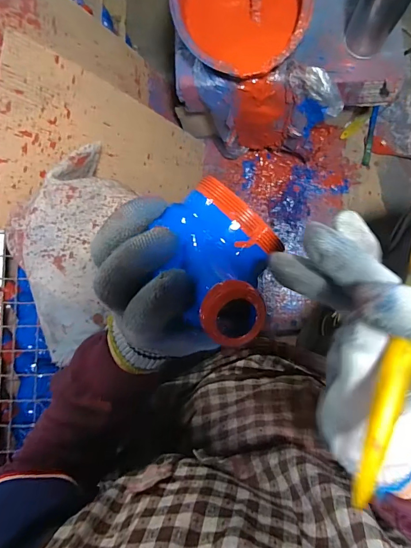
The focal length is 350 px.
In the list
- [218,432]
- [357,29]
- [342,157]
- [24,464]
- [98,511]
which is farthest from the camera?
[342,157]

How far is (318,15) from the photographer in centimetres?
52.5

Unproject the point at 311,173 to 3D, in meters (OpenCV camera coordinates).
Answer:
(0.252, -0.239, 0.770)

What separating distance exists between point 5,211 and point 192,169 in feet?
1.349

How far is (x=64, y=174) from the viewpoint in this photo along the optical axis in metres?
0.465

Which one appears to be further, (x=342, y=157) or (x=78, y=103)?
(x=342, y=157)

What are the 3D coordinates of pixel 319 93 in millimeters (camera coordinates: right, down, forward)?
(189, -297, 523)

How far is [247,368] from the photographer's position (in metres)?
0.453

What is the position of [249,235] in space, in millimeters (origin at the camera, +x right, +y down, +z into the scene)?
(29, -26, 213)

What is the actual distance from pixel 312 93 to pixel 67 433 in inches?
21.89

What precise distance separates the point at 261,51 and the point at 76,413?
0.549 metres

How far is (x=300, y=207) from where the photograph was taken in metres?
0.775

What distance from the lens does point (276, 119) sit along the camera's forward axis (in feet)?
1.982

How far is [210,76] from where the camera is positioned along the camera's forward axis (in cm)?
54.1

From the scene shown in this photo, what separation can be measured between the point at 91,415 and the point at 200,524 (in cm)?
13.5

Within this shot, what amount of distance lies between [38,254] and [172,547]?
1.054ft

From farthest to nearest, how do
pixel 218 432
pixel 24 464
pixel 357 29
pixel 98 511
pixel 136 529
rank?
pixel 357 29 → pixel 218 432 → pixel 24 464 → pixel 98 511 → pixel 136 529

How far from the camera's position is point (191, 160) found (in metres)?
0.776

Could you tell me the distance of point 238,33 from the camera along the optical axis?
52.0cm

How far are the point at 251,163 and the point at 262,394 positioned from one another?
548 millimetres

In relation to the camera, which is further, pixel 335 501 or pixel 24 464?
pixel 24 464

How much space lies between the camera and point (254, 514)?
26.0 cm
